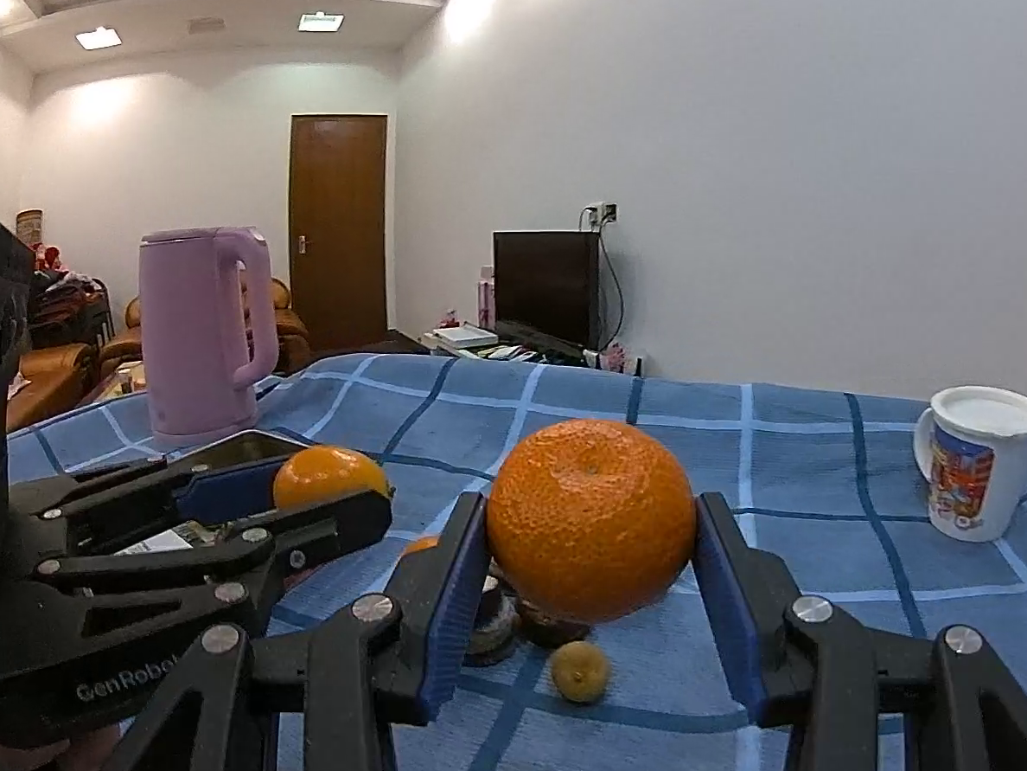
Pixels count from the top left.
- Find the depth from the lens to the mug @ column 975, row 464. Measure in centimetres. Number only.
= 29.2
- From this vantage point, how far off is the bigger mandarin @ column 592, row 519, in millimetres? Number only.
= 99
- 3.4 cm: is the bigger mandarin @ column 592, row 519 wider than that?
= Yep
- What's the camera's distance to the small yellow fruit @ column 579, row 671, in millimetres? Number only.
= 203
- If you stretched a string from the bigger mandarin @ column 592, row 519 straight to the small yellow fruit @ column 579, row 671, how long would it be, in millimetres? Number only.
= 146
